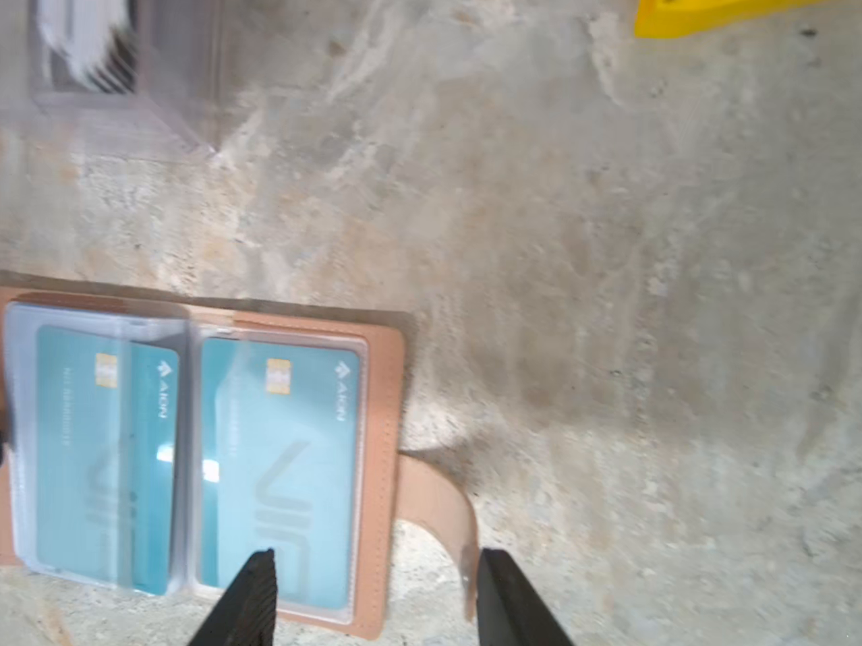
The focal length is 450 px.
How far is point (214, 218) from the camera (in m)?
0.157
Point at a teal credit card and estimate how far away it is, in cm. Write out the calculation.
Position in the image: (108, 384)
Opposite edges: (98, 580), (108, 337)
Size in pixels = √((108 − 98)² + (580 − 337)²) = 243 px
Actual size ≈ 8.6 cm
Distance = focal length × actual size / size in pixels = 450 × 8.6 / 243 = 15.9 cm
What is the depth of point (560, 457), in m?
0.147
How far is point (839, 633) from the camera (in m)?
0.139
